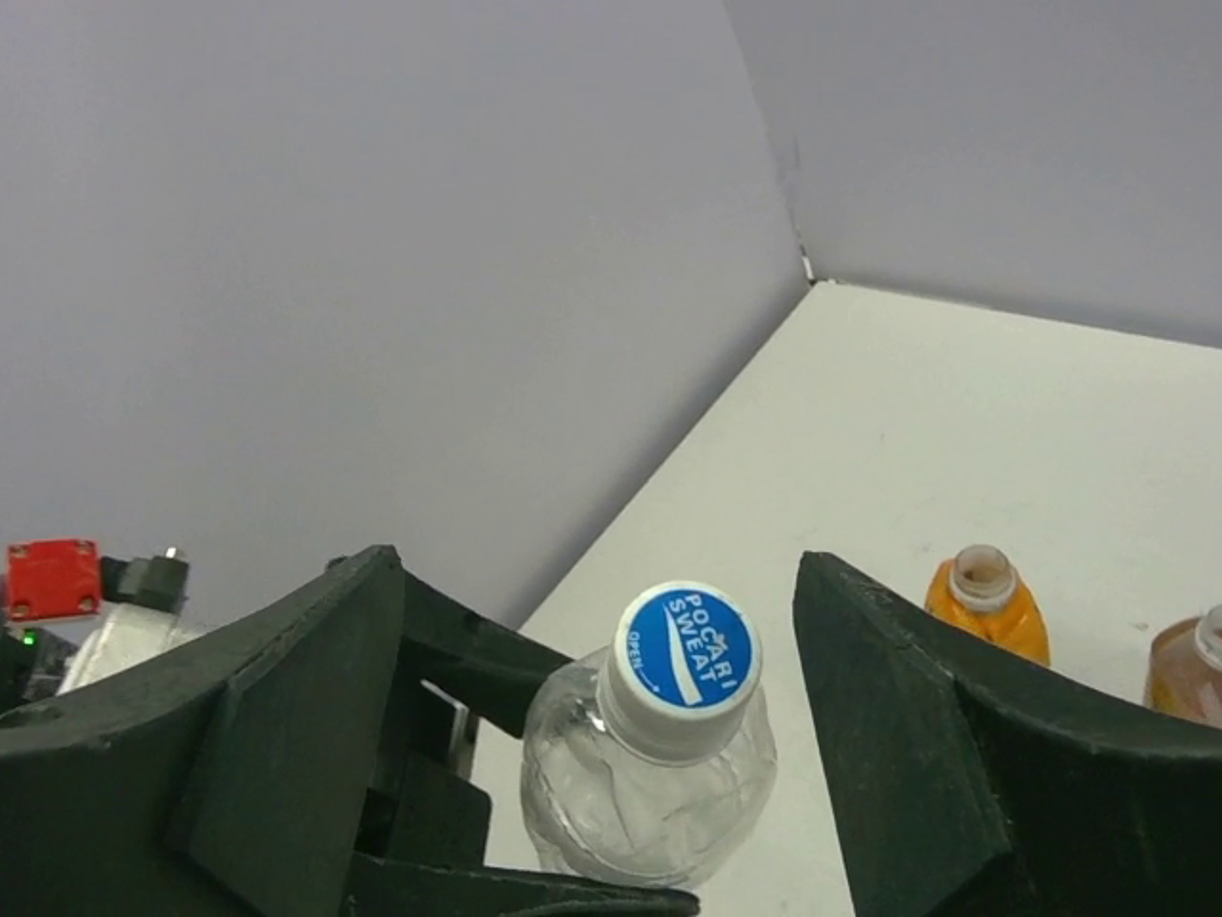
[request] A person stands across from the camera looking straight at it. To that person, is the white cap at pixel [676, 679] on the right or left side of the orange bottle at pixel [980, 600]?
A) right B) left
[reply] A)
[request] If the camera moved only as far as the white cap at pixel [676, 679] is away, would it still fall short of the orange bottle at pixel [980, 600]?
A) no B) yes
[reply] B)
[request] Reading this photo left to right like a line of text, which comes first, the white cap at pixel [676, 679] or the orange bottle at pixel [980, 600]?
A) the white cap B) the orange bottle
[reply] A)
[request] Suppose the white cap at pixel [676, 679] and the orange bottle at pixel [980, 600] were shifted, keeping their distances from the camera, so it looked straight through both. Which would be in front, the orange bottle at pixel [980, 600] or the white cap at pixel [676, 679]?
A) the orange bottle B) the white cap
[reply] B)
